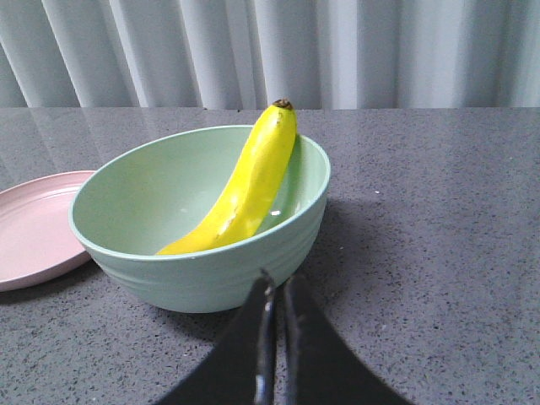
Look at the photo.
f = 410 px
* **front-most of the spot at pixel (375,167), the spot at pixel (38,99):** spot at pixel (375,167)
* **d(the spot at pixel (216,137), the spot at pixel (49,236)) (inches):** 8.4
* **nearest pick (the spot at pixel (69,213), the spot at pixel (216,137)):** spot at pixel (69,213)
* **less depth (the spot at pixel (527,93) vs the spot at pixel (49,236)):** spot at pixel (49,236)
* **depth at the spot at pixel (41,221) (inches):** 18.7
